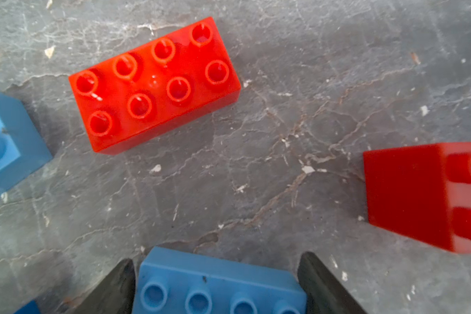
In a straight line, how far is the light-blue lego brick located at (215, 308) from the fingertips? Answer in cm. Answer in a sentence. The light-blue lego brick located at (215, 308) is located 1.5 centimeters from the end effector's fingertips.
